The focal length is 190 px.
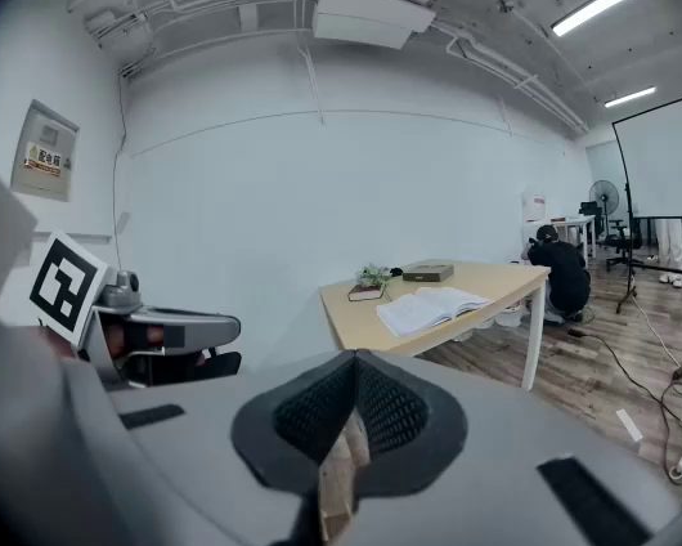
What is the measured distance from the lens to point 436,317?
530mm

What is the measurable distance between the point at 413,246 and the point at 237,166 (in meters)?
1.542

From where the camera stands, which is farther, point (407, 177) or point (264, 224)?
point (407, 177)

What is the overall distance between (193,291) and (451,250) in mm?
2200

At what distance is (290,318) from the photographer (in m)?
1.426

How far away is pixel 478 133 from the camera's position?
1.663 m

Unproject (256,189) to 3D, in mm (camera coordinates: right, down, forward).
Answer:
(-619, -589, 1288)

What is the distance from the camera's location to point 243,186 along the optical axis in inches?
49.82

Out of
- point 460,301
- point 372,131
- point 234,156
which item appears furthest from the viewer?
point 372,131

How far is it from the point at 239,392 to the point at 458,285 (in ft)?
3.075

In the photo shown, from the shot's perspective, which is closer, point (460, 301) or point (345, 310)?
point (460, 301)

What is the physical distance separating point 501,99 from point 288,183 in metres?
3.454

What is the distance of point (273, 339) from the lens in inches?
55.78

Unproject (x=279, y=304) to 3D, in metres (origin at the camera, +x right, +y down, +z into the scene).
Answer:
(-0.446, 0.232, 1.401)

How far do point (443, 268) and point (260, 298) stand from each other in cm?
122.1

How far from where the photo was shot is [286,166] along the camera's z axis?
1.311 meters

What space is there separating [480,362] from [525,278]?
884mm

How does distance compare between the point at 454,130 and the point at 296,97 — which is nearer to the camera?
the point at 296,97

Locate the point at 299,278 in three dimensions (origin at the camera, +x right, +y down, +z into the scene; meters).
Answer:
(-0.305, 0.043, 1.412)

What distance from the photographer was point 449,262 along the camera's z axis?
1316 millimetres

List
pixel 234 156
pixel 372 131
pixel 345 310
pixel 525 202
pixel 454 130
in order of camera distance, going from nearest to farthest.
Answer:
pixel 345 310
pixel 234 156
pixel 372 131
pixel 454 130
pixel 525 202

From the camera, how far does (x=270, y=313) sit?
54.90 inches

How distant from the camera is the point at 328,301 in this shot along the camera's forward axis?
1031mm
